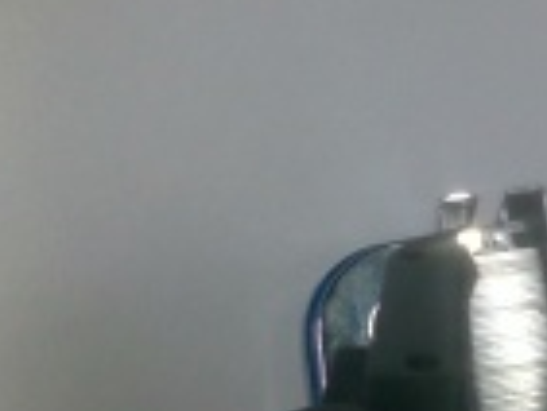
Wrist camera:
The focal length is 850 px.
Estimate the true distance between the point at (417, 9) and the point at (351, 327).
[A] 1.5 in [B] 3.1 in [C] 0.7 in [D] 6.8 in
Answer: B
Tell me whether the point at (351, 327) is closer to the camera than the point at (234, 137).
[A] Yes [B] No
Answer: A
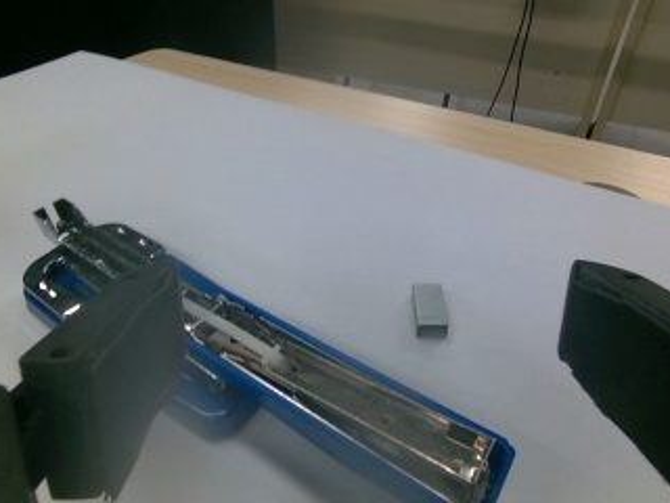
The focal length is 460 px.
Estimate the true distance between the point at (581, 449) and the point at (528, 34).
[A] 97.2 in [B] 51.6 in [C] 27.4 in
Answer: B
Tell me whether the point at (507, 135) is closer to the camera than the point at (528, 34).
[A] Yes [B] No
Answer: A
